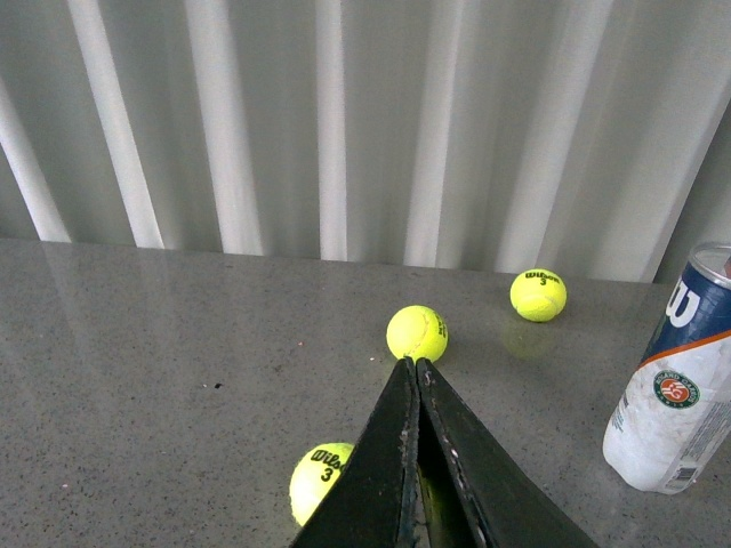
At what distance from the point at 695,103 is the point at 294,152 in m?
0.52

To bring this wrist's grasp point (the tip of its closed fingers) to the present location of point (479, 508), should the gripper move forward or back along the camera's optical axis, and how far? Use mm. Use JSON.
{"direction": "back", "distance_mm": 41}

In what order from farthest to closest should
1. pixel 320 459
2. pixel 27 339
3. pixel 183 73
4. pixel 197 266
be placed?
pixel 197 266 → pixel 183 73 → pixel 27 339 → pixel 320 459

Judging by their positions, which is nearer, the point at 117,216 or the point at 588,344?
the point at 588,344

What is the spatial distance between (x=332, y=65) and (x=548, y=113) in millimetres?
282

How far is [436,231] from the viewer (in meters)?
0.67

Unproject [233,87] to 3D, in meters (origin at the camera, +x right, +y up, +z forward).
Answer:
(-0.167, 0.246, 0.577)

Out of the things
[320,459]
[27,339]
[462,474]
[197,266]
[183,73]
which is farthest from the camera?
[197,266]

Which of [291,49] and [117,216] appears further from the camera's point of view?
[117,216]

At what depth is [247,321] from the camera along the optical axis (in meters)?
0.57

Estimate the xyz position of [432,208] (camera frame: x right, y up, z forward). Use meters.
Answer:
(0.097, 0.104, 0.657)

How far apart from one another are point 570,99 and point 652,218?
0.730 feet

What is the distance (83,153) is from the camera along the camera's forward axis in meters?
0.67

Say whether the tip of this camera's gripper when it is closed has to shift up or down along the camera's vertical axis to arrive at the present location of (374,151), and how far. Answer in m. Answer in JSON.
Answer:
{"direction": "up", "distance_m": 0.199}

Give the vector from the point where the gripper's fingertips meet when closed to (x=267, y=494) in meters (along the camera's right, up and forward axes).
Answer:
(-0.088, -0.153, 0.266)

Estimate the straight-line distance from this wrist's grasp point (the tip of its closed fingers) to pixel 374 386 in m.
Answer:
0.39

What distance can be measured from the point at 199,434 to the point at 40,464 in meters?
0.13

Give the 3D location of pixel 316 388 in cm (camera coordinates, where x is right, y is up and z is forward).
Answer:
(-5.0, -11.2, 47.3)

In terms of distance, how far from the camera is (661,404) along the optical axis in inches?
13.58

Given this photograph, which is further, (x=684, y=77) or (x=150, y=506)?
(x=684, y=77)

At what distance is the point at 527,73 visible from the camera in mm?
567

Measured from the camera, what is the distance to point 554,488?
0.39 meters

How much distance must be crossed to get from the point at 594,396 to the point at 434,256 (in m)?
0.30

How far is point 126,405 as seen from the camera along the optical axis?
441 millimetres

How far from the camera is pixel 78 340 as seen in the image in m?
0.52

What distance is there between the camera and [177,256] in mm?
703

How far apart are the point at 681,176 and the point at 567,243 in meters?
0.17
